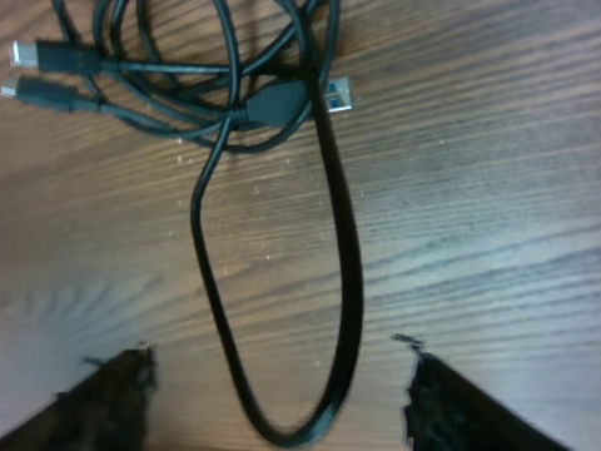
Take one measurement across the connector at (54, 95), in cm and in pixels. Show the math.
Physical size ≈ 4.2 cm
Opposite edges: (2, 83), (99, 106)
Apparent size = √((99 − 2)² + (106 − 83)²) = 100 px
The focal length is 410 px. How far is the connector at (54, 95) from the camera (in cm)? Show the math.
Depth = focal length × physical size / apparent size = 410 × 4.2 / 100 = 17.2 cm
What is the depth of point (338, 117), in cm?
18.2
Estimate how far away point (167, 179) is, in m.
0.23
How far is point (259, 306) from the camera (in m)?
0.26
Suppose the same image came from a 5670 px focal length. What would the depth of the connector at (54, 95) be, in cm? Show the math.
Depth = focal length × physical size / apparent size = 5670 × 4.2 / 100 = 238.1 cm
